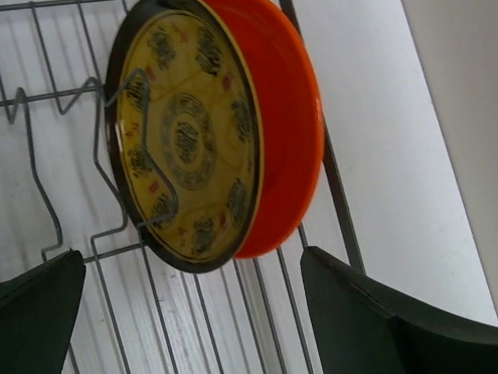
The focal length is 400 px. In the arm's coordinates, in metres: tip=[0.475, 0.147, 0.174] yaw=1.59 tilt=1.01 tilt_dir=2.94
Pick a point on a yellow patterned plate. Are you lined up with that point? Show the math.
Yellow patterned plate: pixel (187, 161)
Where the gripper would land, going straight down: (140, 254)
Error right in the picture ≈ 0.020 m
Error up in the picture ≈ 0.054 m
Picture right, in the arm's axes = (cos(yaw), sin(yaw)) = (cos(1.59), sin(1.59)) = (-0.019, 1.000)
Picture up, in the arm's axes = (-sin(yaw), cos(yaw)) = (-1.000, -0.019)
Move = error right × picture right + error up × picture up = 0.020 × (-0.019, 1.000) + 0.054 × (-1.000, -0.019) = (-0.054, 0.019) m
New position = tip + move = (0.475, 0.147) + (-0.054, 0.019) = (0.421, 0.166) m
Length of the move = √((-0.054)² + 0.019²) = 0.057 m
Lined up (within 0.02 m)? 0.057 ≥ 0.02, so no
